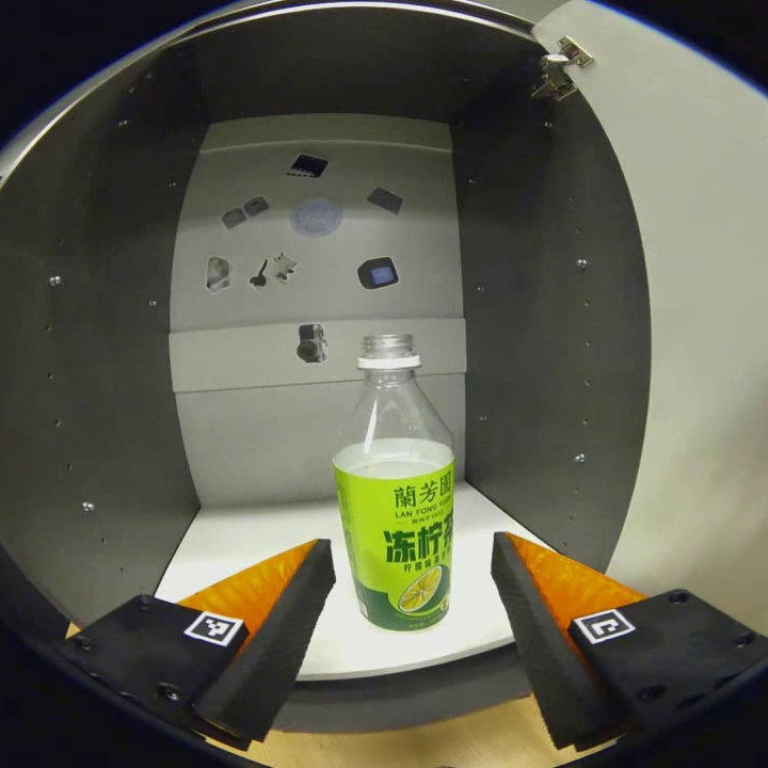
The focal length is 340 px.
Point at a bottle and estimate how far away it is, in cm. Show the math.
Pixel: (393, 460)
Opposite edges: (336, 482), (453, 482)
Apparent size = 453 - 336 = 117 px
Physical size: about 5.4 cm
Depth = focal length * physical size / apparent size = 340 * 5.4 / 117 = 15.7 cm
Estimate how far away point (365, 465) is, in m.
0.14
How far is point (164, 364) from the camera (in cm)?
29.2
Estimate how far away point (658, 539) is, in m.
0.14
